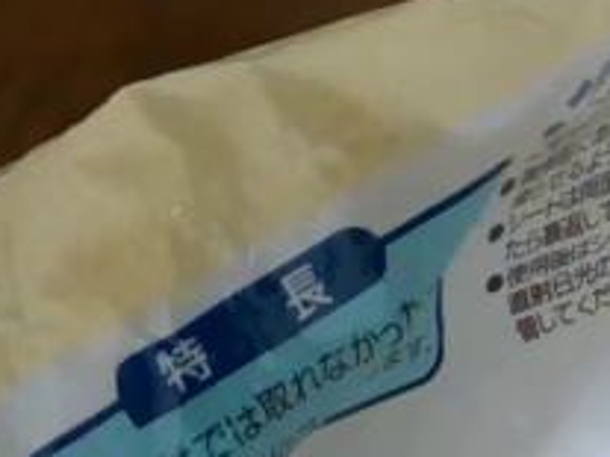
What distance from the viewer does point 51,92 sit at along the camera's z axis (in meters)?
0.51

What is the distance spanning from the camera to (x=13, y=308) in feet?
0.27

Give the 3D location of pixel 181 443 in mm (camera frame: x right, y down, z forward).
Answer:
(-12, 20, 90)

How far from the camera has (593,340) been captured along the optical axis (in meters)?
0.12

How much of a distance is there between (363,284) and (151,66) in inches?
14.72

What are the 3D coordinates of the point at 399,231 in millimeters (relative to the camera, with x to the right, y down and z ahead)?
(9, 0, 99)

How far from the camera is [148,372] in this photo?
8.5 cm

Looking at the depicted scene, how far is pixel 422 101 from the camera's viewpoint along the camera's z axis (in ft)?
0.33

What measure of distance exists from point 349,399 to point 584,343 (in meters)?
0.03

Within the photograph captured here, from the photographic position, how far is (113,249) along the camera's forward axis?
0.286 ft

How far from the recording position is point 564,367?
0.401 feet

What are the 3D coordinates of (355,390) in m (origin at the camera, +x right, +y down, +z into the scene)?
(0.005, 0.017, 0.104)

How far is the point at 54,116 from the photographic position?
510 millimetres

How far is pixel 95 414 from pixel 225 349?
1.4 centimetres

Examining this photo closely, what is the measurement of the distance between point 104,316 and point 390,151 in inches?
1.28

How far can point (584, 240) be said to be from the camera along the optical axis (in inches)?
4.74
